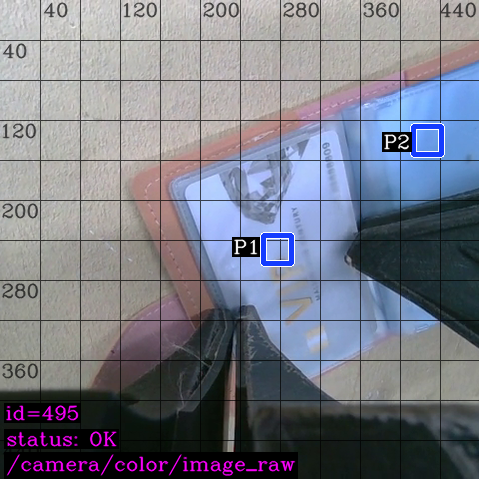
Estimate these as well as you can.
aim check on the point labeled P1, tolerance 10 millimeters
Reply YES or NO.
NO

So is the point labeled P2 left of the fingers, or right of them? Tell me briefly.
Right, I think.

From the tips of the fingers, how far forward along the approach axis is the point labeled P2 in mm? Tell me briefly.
Roughly 51 millimeters ahead of the tips.

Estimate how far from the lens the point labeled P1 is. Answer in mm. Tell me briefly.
149 millimeters from the camera.

